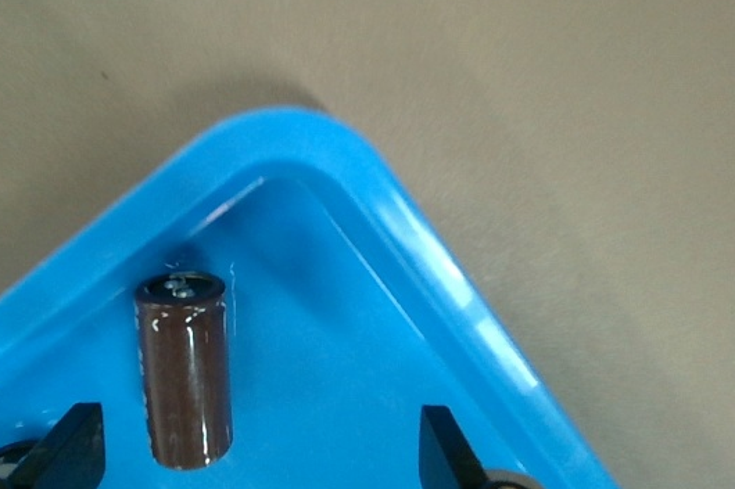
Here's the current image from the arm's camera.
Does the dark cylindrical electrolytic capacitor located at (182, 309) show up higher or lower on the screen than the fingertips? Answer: higher
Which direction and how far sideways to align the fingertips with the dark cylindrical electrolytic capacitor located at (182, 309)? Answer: left: 2.1 cm
